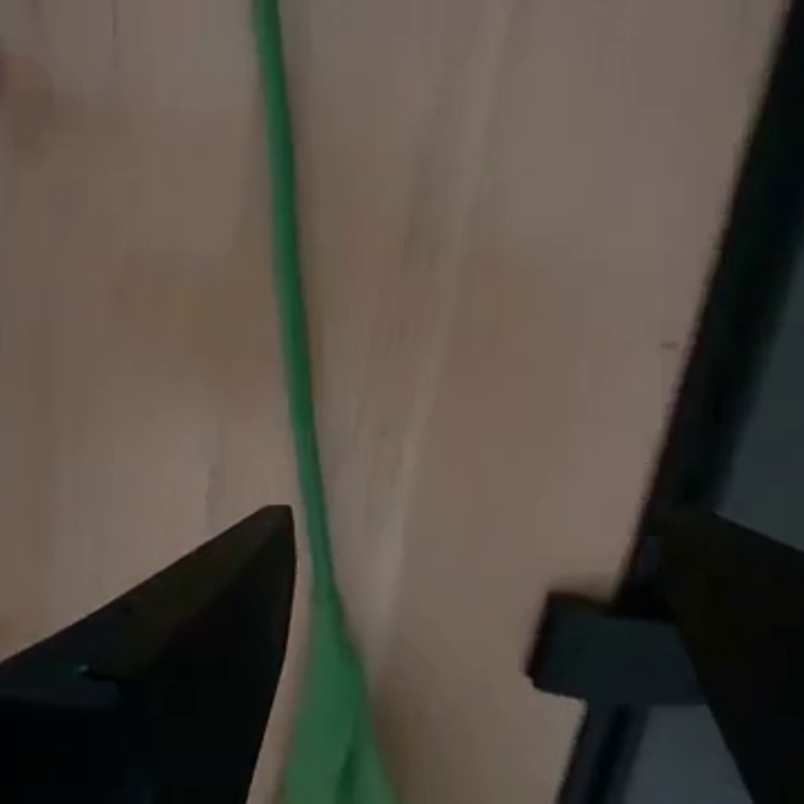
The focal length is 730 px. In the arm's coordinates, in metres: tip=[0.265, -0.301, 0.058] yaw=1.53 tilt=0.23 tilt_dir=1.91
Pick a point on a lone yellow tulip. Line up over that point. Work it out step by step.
Lone yellow tulip: pixel (302, 420)
Spot straight below the gripper: (410, 431)
Gap right in the picture ≈ -0.023 m
Gap up in the picture ≈ 0.005 m
Picture right, in the arm's axes = (cos(yaw), sin(yaw)) = (cos(1.53), sin(1.53)) = (0.041, 0.999)
Picture up, in the arm's axes = (-sin(yaw), cos(yaw)) = (-0.999, 0.041)
Move = gap right × picture right + gap up × picture up = -0.023 × (0.041, 0.999) + 0.005 × (-0.999, 0.041) = (-0.006, -0.023) m
Goal = tip + move = (0.265, -0.301) + (-0.006, -0.023) = (0.259, -0.324) m
Length of the move = √((-0.006)² + (-0.023)²) = 0.024 m
Lined up already (within 0.02 m)? 0.024 ≥ 0.02, so no
